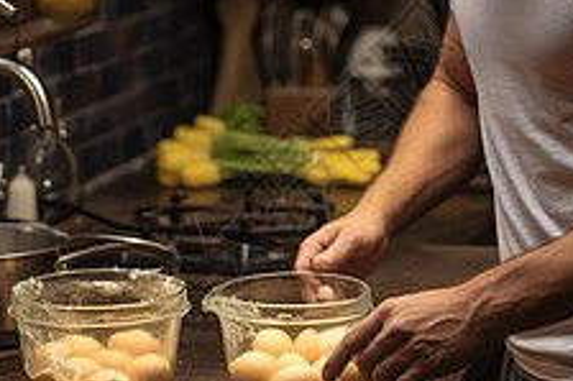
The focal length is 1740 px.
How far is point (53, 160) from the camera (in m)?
2.99
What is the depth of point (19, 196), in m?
2.88
